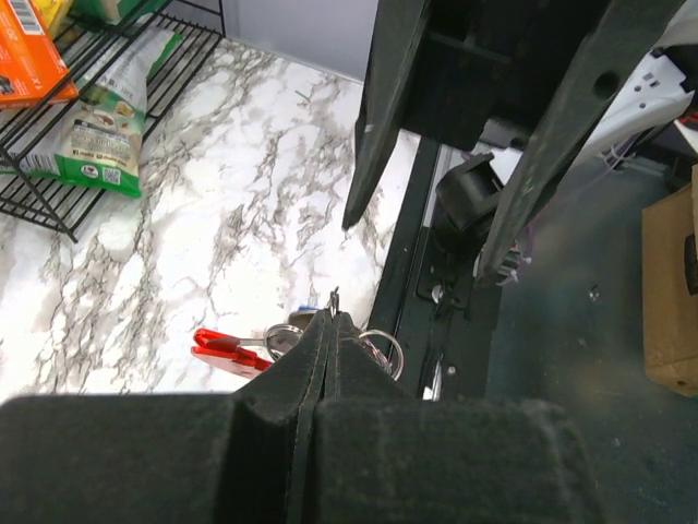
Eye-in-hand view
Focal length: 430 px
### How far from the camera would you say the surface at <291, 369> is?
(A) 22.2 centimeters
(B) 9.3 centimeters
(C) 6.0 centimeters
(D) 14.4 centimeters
(B) 9.3 centimeters

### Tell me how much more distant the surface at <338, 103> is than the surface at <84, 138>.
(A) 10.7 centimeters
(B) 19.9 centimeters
(B) 19.9 centimeters

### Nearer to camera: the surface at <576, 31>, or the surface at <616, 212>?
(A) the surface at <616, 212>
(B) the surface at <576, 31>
(B) the surface at <576, 31>

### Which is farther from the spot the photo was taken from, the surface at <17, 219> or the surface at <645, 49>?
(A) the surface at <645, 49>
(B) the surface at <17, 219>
(B) the surface at <17, 219>

